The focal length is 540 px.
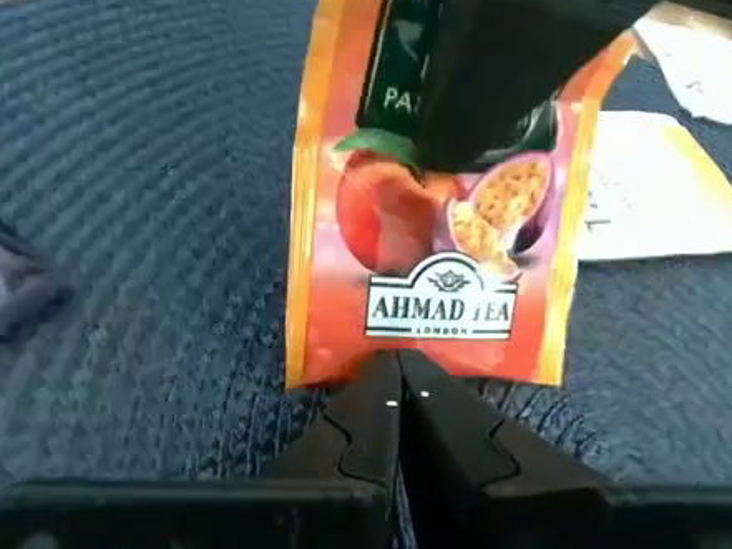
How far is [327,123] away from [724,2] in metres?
0.308

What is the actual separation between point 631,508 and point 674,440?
0.110 meters

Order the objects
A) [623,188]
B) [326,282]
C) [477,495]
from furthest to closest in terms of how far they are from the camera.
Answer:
1. [623,188]
2. [326,282]
3. [477,495]

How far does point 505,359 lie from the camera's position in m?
0.118

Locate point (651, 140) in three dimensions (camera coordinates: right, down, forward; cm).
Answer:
(10.3, -4.8, 19.6)

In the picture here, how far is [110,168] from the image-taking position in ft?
0.406

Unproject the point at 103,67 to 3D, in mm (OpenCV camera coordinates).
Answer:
(-70, -55, 141)

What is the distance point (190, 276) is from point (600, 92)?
9.2 cm

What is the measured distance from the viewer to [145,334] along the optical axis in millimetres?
105

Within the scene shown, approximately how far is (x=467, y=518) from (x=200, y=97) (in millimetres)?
126

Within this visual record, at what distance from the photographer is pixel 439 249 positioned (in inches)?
4.24

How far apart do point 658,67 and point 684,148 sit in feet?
0.190

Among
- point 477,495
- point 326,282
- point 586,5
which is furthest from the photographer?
point 326,282

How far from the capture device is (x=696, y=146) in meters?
0.203

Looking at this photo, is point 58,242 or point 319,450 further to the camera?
point 58,242

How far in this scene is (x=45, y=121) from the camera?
12.5cm

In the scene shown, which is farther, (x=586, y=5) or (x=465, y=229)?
(x=465, y=229)

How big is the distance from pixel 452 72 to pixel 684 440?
0.103 meters

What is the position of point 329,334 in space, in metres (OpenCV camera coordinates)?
(-0.007, 0.012, 0.108)

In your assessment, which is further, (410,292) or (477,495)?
(410,292)

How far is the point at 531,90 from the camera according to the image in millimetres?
93

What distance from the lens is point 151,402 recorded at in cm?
9.8

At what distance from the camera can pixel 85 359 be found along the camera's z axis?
0.099 metres
